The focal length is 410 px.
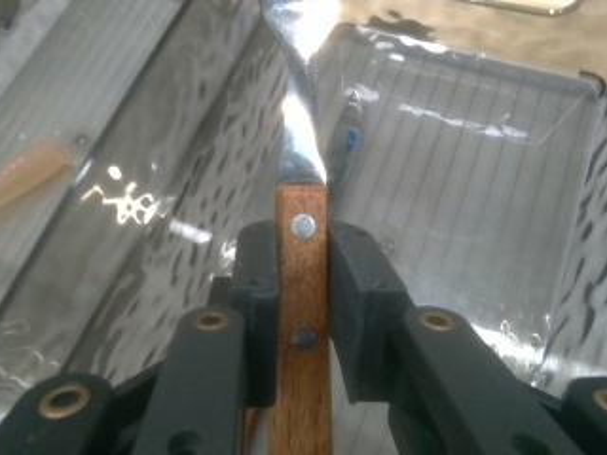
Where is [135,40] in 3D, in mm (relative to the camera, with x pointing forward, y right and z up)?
(258, -109, 122)

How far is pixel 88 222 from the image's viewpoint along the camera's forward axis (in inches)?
5.83

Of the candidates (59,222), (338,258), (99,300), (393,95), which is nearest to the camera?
(338,258)

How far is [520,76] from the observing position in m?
0.232

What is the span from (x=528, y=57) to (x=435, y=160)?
8.0cm

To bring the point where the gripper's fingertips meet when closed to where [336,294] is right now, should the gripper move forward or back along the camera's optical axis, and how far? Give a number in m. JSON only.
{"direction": "back", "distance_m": 0.027}

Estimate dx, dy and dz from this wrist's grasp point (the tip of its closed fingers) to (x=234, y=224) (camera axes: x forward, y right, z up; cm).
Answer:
(9.8, -3.4, 0.8)

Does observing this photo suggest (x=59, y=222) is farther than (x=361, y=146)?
No

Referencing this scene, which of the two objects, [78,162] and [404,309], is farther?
[78,162]

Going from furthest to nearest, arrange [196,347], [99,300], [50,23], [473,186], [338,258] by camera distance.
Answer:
[50,23] → [473,186] → [99,300] → [338,258] → [196,347]

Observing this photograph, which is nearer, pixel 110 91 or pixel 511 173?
pixel 511 173

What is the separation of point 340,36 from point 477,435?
0.243 meters

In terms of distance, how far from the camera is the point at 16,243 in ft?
0.690

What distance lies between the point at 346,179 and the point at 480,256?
7.3 cm

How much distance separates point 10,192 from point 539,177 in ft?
0.908

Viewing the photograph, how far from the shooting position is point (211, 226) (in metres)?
0.207

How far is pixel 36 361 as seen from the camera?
147 millimetres

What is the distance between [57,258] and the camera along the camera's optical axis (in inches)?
5.46

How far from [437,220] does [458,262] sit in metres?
0.022

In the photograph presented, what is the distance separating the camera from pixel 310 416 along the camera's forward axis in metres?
0.082

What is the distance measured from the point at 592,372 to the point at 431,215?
8.9 centimetres

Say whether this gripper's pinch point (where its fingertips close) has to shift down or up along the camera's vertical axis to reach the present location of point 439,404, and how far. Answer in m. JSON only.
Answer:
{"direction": "down", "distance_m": 0.017}

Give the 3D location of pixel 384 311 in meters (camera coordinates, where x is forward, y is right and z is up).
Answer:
(0.072, 0.014, -0.014)

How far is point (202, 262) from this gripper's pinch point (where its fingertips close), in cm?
10.3

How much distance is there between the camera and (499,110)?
0.226 metres

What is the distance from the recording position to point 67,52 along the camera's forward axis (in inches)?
10.16

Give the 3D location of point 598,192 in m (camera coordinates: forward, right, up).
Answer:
(0.192, 0.128, 0.015)
